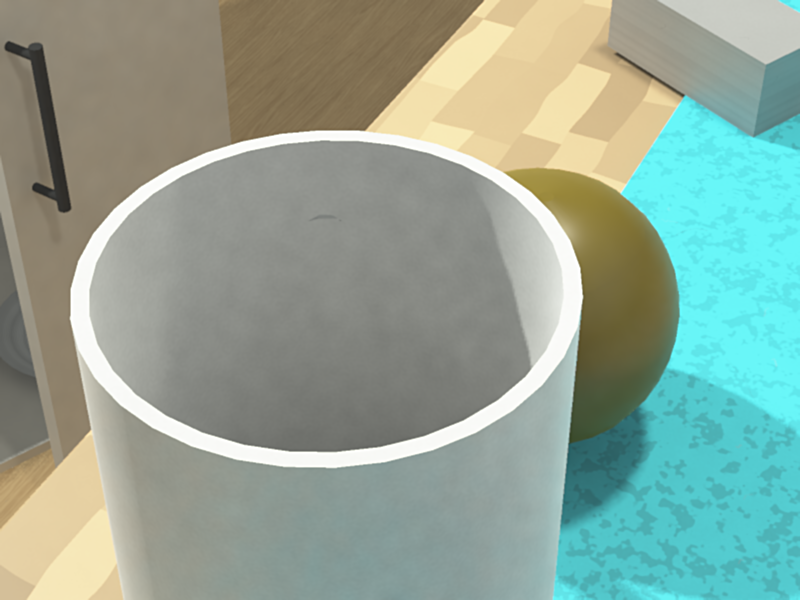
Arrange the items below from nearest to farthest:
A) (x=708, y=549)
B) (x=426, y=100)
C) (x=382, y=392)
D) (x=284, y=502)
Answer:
(x=284, y=502) < (x=382, y=392) < (x=708, y=549) < (x=426, y=100)

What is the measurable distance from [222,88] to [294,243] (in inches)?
47.09

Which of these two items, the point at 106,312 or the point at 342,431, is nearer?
the point at 106,312

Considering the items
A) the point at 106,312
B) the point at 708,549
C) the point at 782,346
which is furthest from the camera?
the point at 782,346

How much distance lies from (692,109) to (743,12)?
33 mm

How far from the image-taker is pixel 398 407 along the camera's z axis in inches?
13.47

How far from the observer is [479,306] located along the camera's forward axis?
0.310 metres

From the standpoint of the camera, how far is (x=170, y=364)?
0.312 meters

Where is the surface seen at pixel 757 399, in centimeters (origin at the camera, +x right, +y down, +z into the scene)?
(9.1, 2.5, 40.5)

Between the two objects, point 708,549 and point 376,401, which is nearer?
point 376,401

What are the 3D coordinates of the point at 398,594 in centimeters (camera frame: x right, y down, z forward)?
(0.0, 4.8, 25.9)

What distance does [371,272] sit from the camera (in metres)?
0.318

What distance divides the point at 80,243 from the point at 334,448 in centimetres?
106.7

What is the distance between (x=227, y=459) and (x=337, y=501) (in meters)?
0.018

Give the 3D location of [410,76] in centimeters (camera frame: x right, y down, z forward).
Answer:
(1.4, -29.9, 213.7)

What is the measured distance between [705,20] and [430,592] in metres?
0.279

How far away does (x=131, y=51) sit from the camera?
1.347 m

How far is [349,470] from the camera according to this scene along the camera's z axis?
237 mm

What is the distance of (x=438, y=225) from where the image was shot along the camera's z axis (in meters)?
0.304

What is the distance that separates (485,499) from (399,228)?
0.239 ft

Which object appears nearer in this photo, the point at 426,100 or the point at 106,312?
the point at 106,312

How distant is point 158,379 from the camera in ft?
1.017

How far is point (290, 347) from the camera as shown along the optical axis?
0.331m
